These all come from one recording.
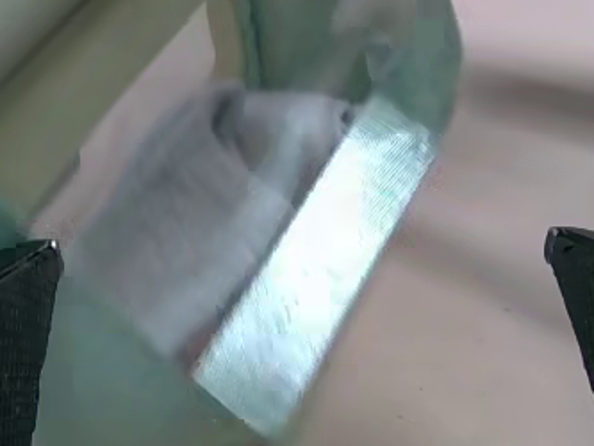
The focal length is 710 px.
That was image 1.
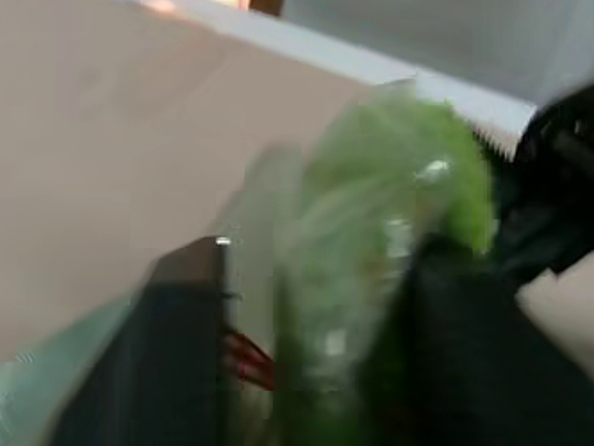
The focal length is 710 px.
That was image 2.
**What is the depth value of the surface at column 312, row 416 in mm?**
78

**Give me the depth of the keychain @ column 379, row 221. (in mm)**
86

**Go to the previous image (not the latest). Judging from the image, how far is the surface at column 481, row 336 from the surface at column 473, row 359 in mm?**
11

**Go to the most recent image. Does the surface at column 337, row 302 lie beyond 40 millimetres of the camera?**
yep

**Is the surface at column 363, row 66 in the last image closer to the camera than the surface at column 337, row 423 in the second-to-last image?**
nope

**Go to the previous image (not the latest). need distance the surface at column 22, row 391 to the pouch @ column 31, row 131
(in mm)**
37

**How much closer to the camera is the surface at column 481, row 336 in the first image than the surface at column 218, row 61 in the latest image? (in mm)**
402

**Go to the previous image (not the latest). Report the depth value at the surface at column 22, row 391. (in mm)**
82

